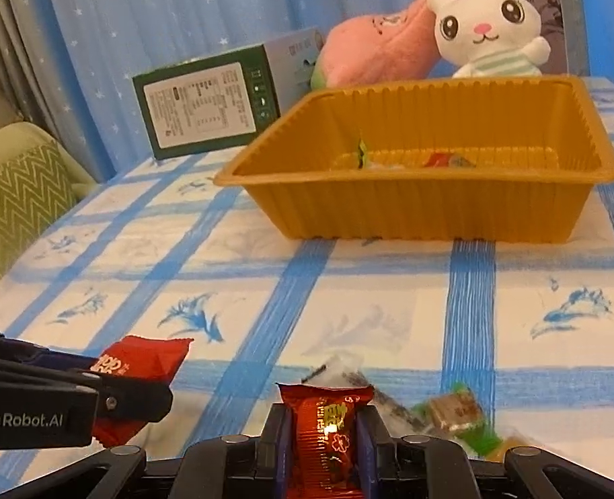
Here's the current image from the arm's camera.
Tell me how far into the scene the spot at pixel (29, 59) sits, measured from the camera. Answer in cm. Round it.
133 cm
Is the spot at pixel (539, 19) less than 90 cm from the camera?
Yes
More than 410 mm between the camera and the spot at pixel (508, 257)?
No
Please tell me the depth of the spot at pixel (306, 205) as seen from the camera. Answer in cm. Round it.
36 cm
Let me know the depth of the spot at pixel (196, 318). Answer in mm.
333 mm
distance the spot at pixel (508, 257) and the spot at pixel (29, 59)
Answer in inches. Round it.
61 in
